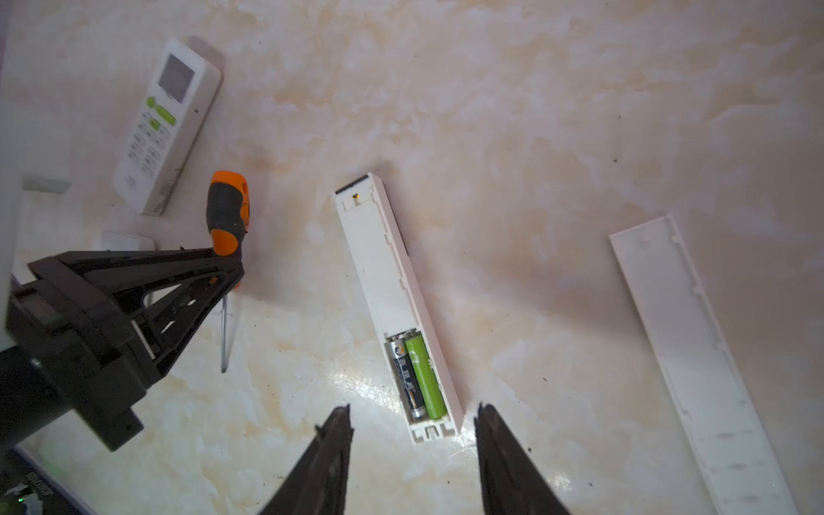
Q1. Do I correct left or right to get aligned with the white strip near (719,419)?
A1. Right

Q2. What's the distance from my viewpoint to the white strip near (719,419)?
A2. 13.8cm

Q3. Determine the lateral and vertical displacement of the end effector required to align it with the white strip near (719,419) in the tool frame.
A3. 15.0cm right; 3.9cm down

